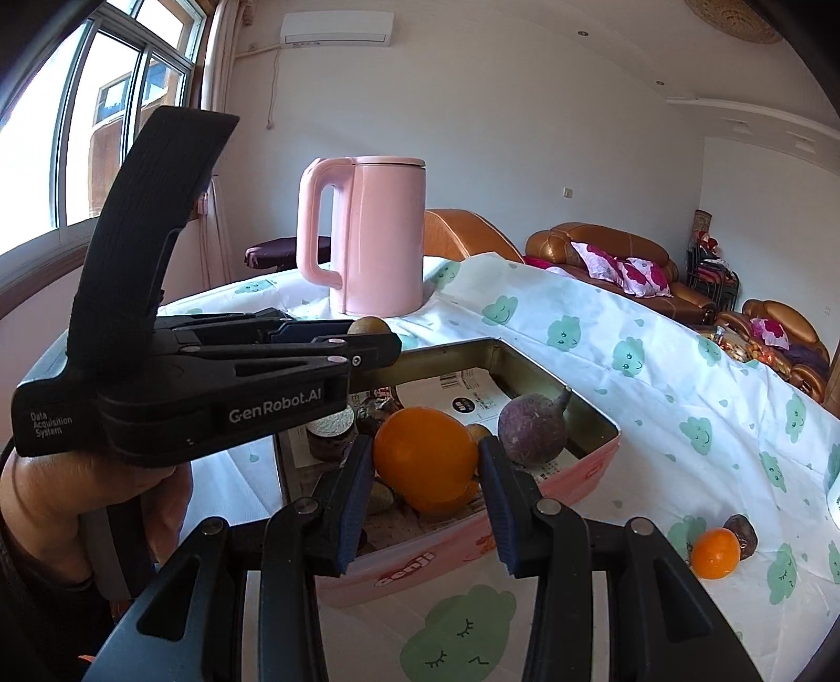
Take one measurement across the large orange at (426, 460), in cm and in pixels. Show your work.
Real span: about 3.3 cm
Opposite edges: (398, 492), (461, 424)
Span in the image = sqrt((461 - 398)^2 + (492 - 424)^2) = 93 px
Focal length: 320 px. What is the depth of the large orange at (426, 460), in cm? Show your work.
Distance = focal length * real span / span in the image = 320 * 3.3 / 93 = 11.4 cm
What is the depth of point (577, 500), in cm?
17.9
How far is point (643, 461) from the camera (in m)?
0.211
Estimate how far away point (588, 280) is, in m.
1.974
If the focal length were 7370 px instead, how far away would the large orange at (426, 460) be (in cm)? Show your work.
Distance = focal length * real span / span in the image = 7370 * 3.3 / 93 = 261.5 cm
